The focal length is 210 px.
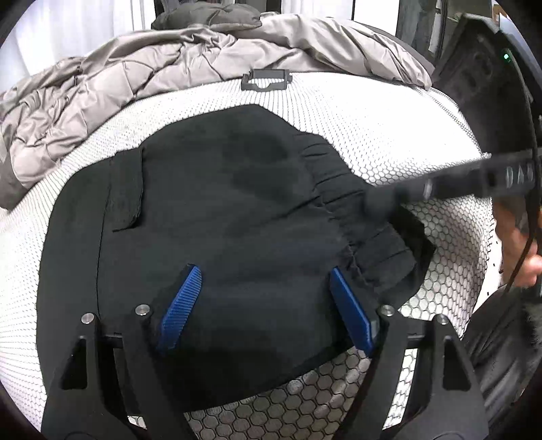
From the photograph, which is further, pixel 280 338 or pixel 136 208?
pixel 136 208

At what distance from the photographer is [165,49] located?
35.8cm

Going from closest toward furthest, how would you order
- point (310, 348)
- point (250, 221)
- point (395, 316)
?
point (395, 316)
point (310, 348)
point (250, 221)

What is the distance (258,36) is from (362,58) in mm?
314

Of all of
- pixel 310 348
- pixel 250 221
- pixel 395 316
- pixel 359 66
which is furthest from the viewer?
pixel 359 66

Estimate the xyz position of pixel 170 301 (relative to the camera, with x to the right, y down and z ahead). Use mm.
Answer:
(-41, 36, 80)

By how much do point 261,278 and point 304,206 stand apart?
0.195 feet

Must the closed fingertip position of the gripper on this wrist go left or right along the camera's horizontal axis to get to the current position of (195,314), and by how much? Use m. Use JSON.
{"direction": "left", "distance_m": 0.038}

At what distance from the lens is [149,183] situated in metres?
0.162

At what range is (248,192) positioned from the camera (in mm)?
155

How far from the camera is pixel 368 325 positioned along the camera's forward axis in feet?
0.211

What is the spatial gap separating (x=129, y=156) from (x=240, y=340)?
189mm

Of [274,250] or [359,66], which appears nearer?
[274,250]

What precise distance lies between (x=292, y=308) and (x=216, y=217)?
0.079 metres

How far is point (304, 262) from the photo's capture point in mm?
125

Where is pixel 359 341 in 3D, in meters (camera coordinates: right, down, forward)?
(0.037, 0.049, 0.066)

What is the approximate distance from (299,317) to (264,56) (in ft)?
1.805

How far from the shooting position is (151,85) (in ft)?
1.218

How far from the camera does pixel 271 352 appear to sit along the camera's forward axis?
3.82 inches

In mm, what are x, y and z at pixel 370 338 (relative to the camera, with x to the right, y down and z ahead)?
(39, 44, 60)

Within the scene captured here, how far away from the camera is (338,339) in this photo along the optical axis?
98mm

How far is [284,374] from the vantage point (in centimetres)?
9.0

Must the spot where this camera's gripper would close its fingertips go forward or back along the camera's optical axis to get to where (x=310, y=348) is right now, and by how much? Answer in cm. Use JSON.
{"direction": "back", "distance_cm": 3.3}

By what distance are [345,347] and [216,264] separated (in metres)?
0.092

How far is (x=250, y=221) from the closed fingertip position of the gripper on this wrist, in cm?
3.6

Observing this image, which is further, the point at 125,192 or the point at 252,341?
the point at 125,192

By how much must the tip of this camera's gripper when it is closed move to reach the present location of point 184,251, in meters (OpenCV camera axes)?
(-0.052, -0.012, 0.000)
